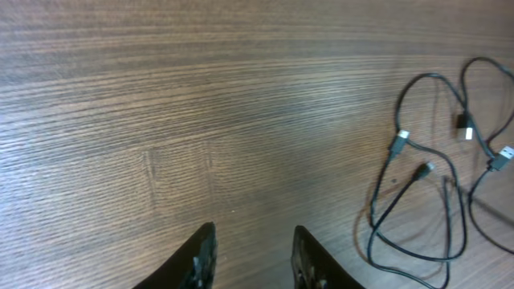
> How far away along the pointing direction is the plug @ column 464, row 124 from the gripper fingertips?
Looks like 20.4 centimeters.
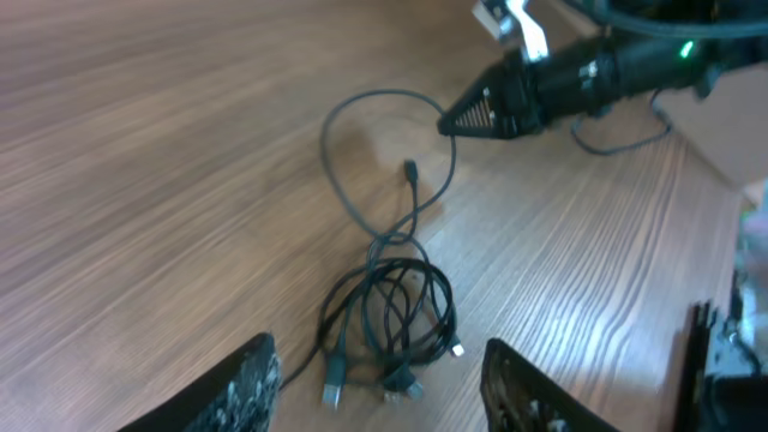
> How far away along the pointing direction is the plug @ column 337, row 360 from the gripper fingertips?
Looks like 14.2 centimeters.
